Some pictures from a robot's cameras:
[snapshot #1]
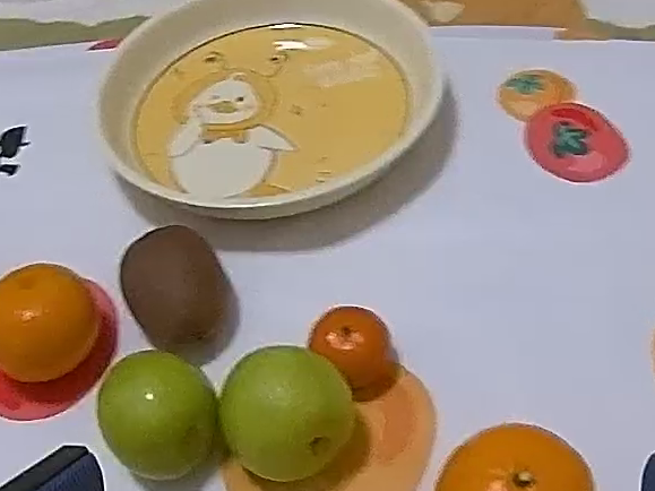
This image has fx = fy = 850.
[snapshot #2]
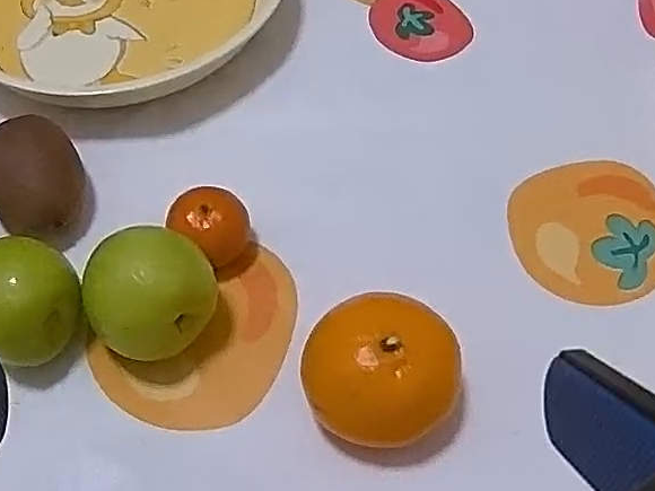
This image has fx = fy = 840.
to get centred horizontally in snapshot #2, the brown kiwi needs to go right.
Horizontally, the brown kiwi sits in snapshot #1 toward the left.
